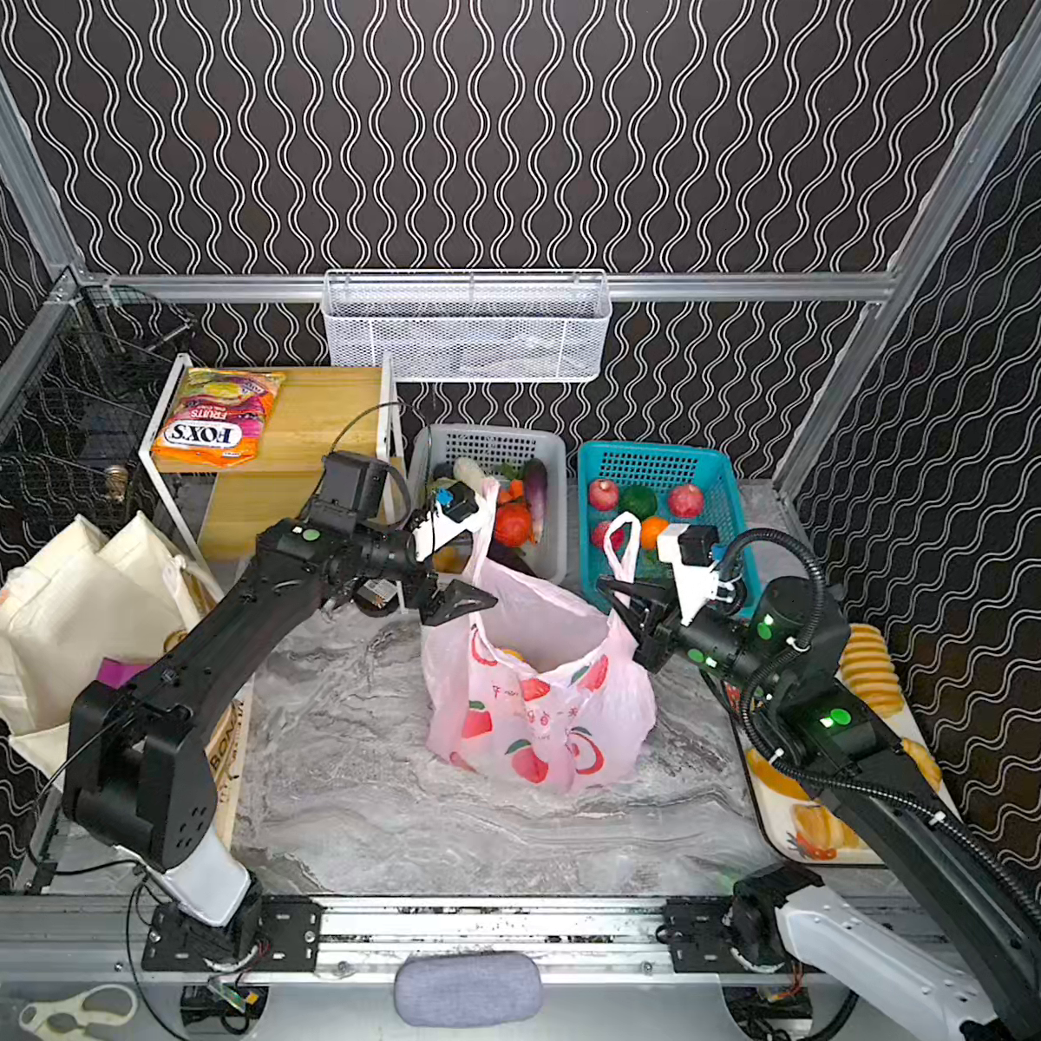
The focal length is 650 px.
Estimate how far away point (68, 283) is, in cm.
91.6
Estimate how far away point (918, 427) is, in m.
0.911
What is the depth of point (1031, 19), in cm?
71.5
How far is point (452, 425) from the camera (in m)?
1.171
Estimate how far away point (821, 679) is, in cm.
56.0
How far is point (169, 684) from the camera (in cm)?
47.2
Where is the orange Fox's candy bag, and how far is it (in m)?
(215, 416), 0.795 m
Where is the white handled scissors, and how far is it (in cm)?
(72, 1013), 70.5 cm
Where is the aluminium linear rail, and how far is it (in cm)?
(363, 939), 77.0 cm
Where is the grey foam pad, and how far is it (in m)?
(460, 988), 0.702 m
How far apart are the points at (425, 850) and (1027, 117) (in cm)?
113.2
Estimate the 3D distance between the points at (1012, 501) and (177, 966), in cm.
110.0
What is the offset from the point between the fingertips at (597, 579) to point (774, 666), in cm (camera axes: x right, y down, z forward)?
11.3, 6.6, -15.1
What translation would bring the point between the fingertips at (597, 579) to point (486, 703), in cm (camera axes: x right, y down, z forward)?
-11.4, 15.4, 8.8
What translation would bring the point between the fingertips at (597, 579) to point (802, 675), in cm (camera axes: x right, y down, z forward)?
13.3, 7.2, -15.9
